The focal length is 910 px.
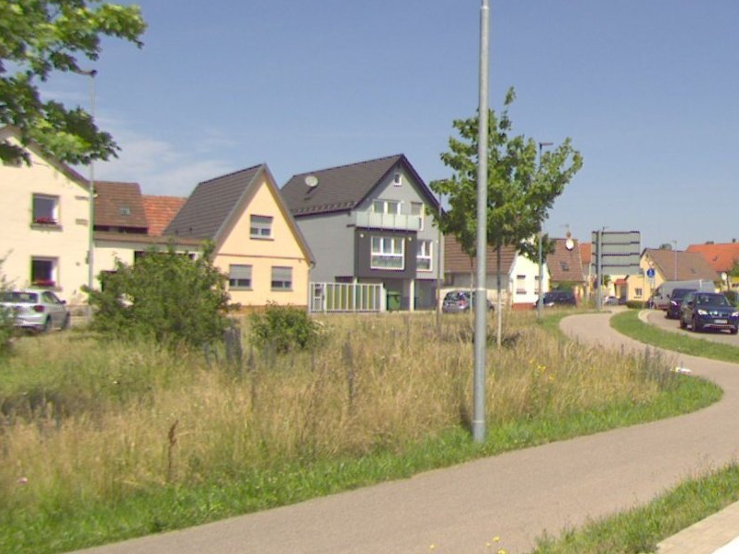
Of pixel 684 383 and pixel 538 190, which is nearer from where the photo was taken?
pixel 684 383

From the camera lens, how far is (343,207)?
64.8 meters

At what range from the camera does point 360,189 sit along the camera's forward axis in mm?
65056

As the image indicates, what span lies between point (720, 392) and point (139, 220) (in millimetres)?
49768

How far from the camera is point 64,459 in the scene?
745 cm

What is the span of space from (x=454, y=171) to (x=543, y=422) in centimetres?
1155

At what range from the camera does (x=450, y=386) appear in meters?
11.0

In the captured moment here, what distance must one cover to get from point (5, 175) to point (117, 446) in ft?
123

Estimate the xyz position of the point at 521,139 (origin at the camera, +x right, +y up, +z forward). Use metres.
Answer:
(3.61, 3.13, 21.35)

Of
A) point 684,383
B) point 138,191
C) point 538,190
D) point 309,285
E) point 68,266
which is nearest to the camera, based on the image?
point 684,383

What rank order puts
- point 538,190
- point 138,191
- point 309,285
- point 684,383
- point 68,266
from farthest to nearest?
point 138,191, point 309,285, point 68,266, point 538,190, point 684,383

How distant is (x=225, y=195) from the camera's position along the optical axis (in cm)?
5397

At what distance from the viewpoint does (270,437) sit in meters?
8.53

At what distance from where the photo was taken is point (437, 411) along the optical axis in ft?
35.1

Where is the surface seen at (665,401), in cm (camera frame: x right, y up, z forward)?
(440, -180, 1308)

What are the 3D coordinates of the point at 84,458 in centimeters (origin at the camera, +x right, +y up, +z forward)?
(-216, -136, 758)

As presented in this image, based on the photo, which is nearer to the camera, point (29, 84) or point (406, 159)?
point (29, 84)

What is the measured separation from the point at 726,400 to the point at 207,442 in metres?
9.01

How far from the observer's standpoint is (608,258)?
62.8 meters

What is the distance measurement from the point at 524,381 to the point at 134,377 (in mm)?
4810

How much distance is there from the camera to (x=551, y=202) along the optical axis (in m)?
22.3

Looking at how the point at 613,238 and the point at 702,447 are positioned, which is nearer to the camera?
the point at 702,447

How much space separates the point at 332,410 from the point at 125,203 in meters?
53.4
